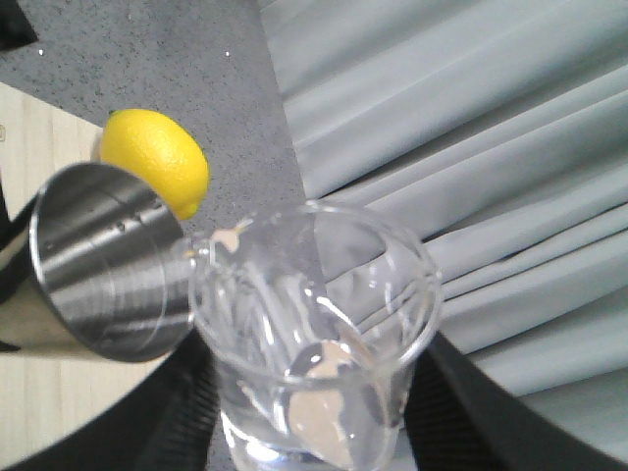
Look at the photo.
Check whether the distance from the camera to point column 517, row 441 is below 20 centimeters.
yes
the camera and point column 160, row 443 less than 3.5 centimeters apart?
no
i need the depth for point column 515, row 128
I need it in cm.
58.3
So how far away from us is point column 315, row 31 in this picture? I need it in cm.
77.2
